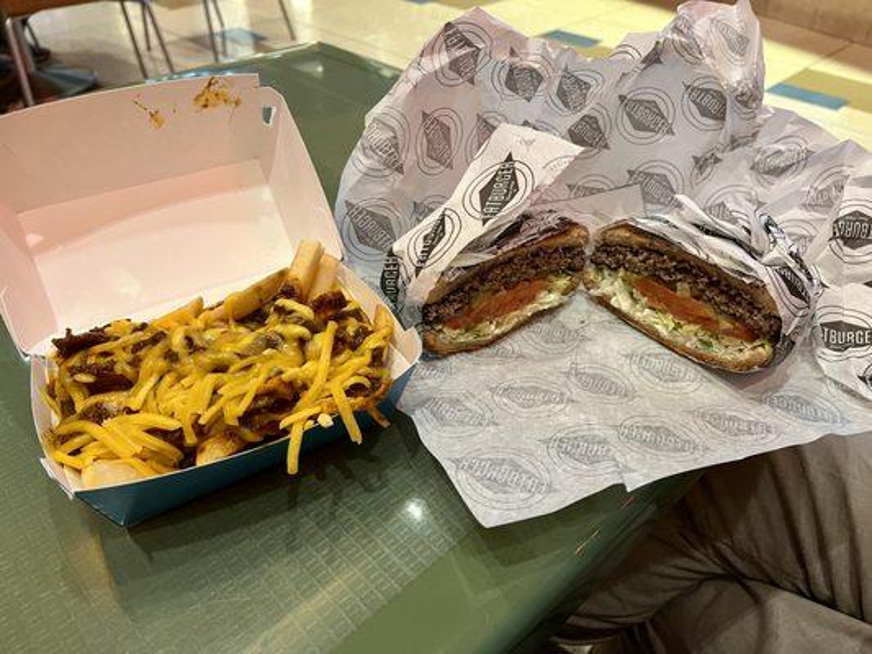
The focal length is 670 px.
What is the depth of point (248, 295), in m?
0.382
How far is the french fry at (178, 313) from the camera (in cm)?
37.9
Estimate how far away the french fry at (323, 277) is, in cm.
41.5
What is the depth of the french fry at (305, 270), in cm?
40.2
